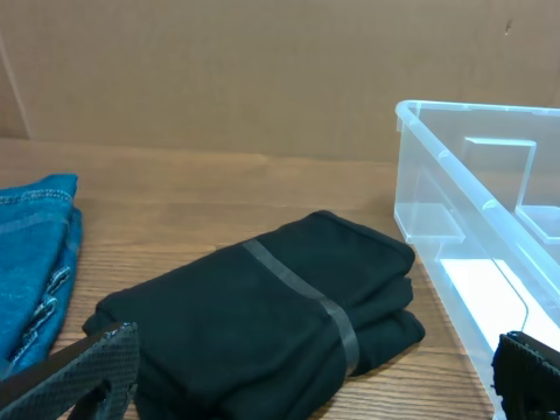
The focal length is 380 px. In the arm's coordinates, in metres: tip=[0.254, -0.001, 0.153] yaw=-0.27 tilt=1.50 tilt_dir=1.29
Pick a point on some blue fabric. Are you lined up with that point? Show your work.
Blue fabric: pixel (13, 226)
Spot straight below the gripper: below the image
Offset right in the image: about -0.256 m
Offset up in the image: about 0.209 m
Image right, in the arm's axes = (cos(yaw), sin(yaw)) = (cos(-0.27), sin(-0.27)) = (0.964, -0.267)
Image up, in the arm's axes = (-sin(yaw), cos(yaw)) = (0.267, 0.964)
Move = offset right * image right + offset up * image up = -0.256 * (0.964, -0.267) + 0.209 * (0.267, 0.964) = (-0.191, 0.270) m
New position = tip + move = (0.254, -0.001) + (-0.191, 0.270) = (0.063, 0.269) m
Distance to move = sqrt((-0.191)^2 + 0.270^2) = 0.331 m
Lined up (within 0.02 m)? 0.331 >= 0.02, so no
